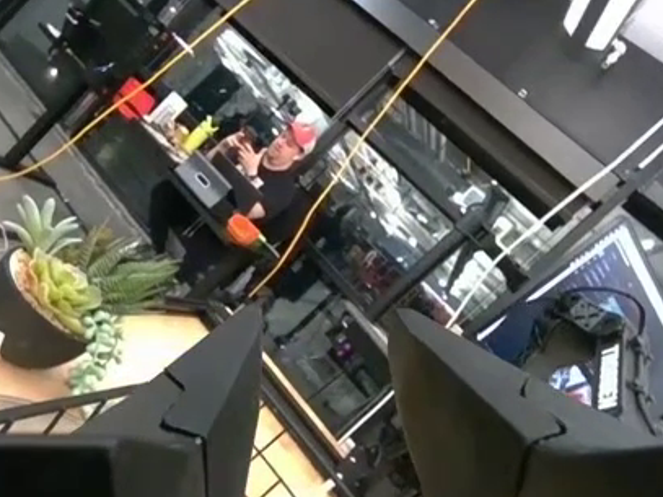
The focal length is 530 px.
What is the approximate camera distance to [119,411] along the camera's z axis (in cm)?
6.1

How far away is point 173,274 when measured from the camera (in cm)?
43.8

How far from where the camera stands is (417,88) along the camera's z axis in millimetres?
2474

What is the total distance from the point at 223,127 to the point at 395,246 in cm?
111.3

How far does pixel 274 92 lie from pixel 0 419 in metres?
2.625

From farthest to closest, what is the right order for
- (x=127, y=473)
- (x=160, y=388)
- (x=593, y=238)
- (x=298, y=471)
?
1. (x=593, y=238)
2. (x=298, y=471)
3. (x=160, y=388)
4. (x=127, y=473)

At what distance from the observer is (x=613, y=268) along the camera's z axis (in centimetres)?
93.0

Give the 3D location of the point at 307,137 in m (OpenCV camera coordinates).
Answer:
(-0.134, -0.572, 2.711)

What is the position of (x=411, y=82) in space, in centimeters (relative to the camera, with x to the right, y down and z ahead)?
(36.2, -77.5, 249.3)

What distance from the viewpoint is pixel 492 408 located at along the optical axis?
0.066 m

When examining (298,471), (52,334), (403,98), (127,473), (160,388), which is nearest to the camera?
(127,473)

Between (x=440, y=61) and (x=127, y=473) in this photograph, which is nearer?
(x=127, y=473)

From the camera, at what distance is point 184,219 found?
284.4 centimetres

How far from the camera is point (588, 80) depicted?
2.349 meters

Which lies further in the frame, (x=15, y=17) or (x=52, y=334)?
(x=15, y=17)

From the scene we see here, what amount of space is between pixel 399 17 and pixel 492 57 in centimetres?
50.2

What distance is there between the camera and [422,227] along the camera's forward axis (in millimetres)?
2713

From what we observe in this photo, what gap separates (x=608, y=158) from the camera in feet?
7.471

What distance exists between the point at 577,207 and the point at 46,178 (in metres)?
2.587

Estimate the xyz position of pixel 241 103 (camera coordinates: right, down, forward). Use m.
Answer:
(-0.490, -0.785, 2.801)

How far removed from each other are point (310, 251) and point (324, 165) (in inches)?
18.19

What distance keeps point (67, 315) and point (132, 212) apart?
8.689 feet

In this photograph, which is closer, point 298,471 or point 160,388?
point 160,388
